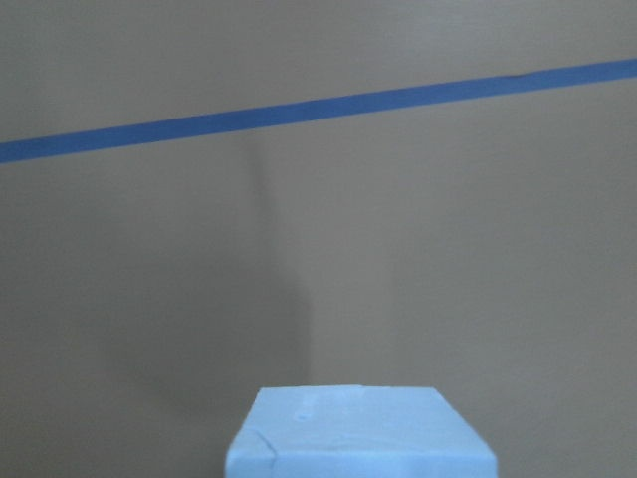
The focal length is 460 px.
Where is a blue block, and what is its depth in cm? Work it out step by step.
Pixel: (343, 430)
Edge pixels: (239, 431), (474, 431)
Apparent span = 474 - 239 = 235 px
True span ≈ 5.9 cm
Depth = focal length * true span / apparent span = 460 * 5.9 / 235 = 11.5 cm
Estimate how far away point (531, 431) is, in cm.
23.4
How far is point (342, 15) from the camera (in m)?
0.227
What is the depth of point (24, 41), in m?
0.223
